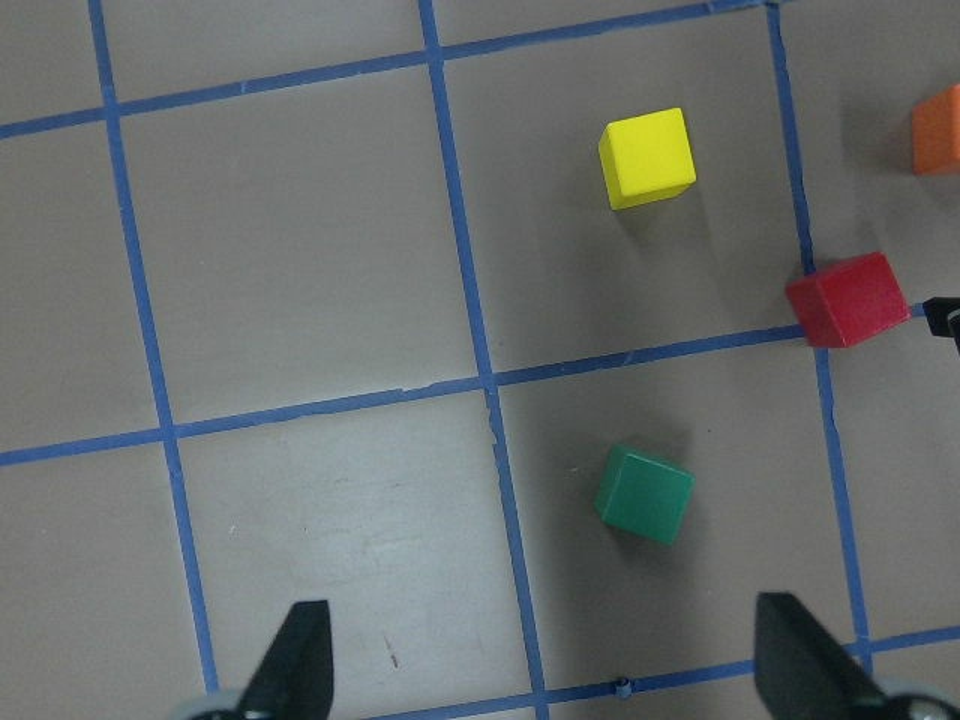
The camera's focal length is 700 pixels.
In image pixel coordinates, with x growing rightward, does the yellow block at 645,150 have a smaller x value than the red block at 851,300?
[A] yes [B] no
A
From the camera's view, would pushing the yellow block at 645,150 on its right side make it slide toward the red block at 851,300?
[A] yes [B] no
B
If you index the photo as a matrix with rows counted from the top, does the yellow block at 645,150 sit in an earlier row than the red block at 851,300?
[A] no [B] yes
B
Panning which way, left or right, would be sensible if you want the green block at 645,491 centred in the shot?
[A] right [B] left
A
